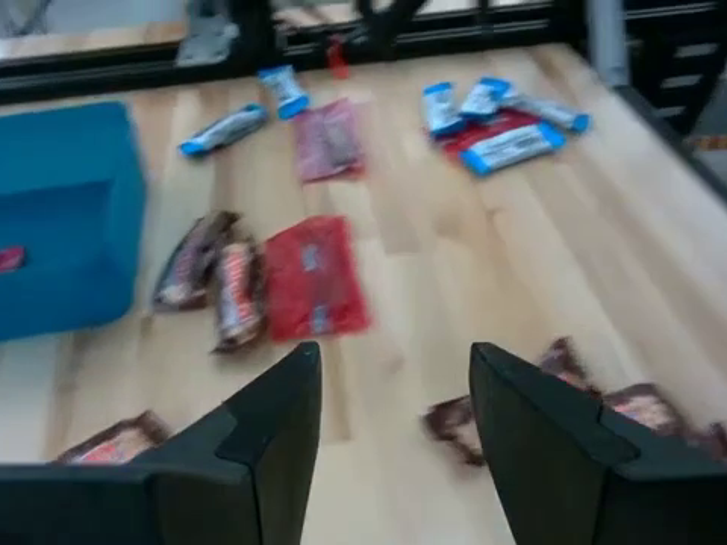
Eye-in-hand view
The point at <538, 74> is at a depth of 0.533 metres.
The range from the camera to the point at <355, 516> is 0.247 metres.
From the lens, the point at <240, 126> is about 0.465 metres away.
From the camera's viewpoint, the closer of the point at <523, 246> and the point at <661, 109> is the point at <523, 246>.
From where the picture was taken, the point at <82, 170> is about 0.422 metres away.
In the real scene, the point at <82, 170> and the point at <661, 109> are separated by 0.699 metres, point to point.
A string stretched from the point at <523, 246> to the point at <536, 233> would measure 0.018 metres.
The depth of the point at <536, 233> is 0.375 metres.
